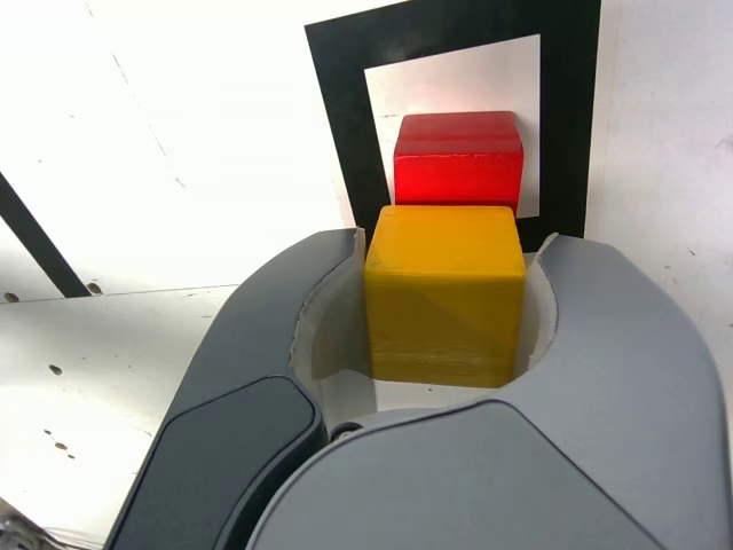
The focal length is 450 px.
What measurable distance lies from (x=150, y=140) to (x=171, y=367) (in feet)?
0.517

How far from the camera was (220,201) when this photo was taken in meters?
0.208

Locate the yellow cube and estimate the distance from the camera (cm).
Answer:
(446, 292), 11.0 cm

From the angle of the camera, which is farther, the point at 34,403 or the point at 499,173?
the point at 34,403

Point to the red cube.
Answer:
(459,159)

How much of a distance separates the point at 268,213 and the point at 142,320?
0.396 feet

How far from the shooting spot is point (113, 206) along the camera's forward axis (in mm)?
220

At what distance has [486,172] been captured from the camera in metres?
0.139

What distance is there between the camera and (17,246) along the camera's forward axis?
0.248m

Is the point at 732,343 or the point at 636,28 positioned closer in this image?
the point at 636,28

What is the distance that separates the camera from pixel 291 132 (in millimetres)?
183

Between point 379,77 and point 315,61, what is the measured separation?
0.081 feet

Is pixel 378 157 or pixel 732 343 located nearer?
pixel 378 157

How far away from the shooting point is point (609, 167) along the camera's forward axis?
0.172m

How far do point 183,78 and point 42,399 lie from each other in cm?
30.0

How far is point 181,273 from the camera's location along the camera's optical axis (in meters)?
0.240

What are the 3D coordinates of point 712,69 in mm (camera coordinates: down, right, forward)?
(-68, 116, 147)

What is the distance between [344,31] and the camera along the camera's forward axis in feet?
0.517

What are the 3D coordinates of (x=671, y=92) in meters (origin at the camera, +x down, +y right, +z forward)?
(-0.063, 0.107, 0.153)
